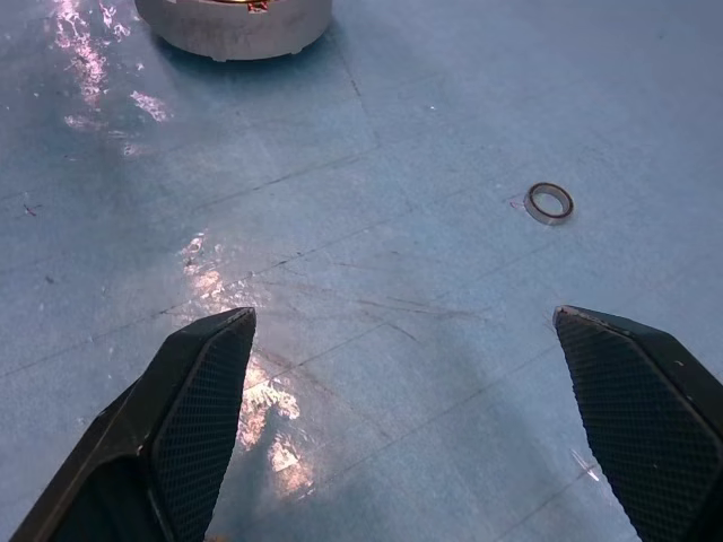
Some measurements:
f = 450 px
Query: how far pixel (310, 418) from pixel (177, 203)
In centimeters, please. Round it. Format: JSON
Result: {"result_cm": 10}
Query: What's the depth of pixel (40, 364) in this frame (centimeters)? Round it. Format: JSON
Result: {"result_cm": 14}
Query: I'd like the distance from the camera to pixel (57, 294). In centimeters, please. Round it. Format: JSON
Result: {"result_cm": 15}
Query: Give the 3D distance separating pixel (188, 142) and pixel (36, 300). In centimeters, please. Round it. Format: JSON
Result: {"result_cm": 9}
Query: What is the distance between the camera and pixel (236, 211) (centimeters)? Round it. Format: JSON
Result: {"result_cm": 18}
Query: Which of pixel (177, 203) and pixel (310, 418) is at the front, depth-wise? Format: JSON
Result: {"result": "pixel (310, 418)"}
